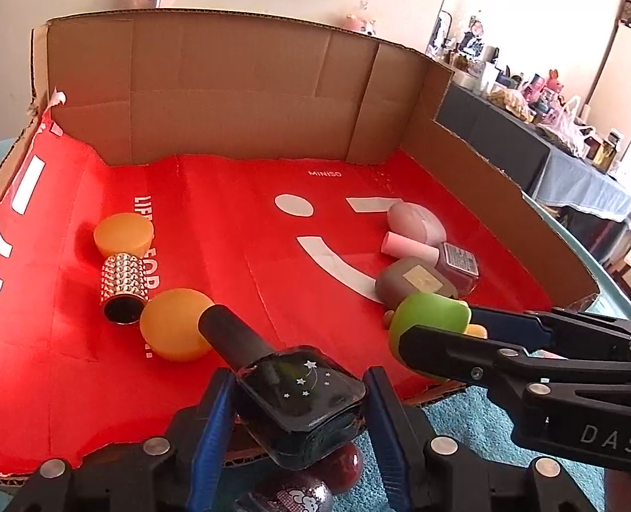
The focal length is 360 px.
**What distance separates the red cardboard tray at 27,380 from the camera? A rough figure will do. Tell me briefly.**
106 mm.

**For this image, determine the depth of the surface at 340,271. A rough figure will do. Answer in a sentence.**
It's about 236 mm away.

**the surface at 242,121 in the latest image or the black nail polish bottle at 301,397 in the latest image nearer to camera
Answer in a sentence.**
The black nail polish bottle at 301,397 in the latest image is nearer the lens.

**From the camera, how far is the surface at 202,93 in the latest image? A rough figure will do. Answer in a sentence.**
It's about 266 mm away.

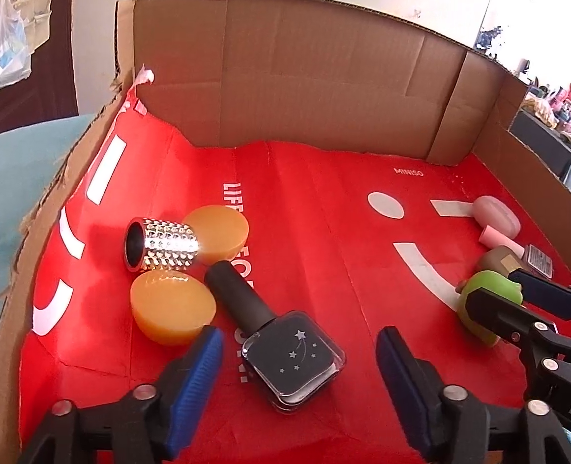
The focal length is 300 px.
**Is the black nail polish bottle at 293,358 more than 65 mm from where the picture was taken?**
yes

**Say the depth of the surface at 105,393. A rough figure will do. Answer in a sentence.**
That's 88 mm.

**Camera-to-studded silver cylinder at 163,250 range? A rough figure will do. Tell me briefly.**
Somewhere near 129 mm.

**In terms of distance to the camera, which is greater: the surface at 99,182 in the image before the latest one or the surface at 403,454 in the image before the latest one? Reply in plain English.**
Farther: the surface at 99,182 in the image before the latest one

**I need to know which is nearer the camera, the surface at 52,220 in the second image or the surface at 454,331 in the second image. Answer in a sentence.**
The surface at 52,220 in the second image is nearer the lens.

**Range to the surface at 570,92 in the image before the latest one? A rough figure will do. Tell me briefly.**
1637 mm from the camera.

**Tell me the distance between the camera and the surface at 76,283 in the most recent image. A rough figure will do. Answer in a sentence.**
It's roughly 106 mm from the lens.

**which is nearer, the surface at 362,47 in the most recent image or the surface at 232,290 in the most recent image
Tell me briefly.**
The surface at 232,290 in the most recent image.

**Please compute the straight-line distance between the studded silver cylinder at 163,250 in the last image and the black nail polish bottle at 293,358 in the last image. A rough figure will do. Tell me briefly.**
About 73 mm apart.

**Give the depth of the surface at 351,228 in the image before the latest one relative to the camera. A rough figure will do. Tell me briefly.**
Depth: 284 mm.

